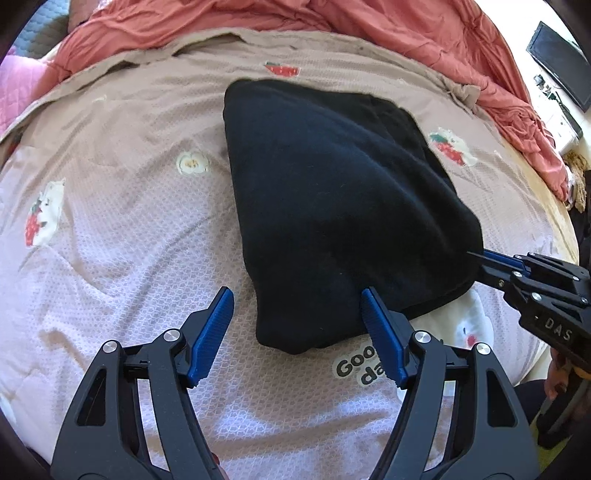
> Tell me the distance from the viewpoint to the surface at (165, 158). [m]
Approx. 0.188 m.
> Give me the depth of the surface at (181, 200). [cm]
Approx. 17.3 cm.
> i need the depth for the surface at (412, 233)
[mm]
Approx. 128 mm.
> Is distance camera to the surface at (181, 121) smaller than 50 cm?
Yes.
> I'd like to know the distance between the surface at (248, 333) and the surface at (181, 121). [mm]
Approx. 230 mm.
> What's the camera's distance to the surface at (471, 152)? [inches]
Approx. 11.2 in.
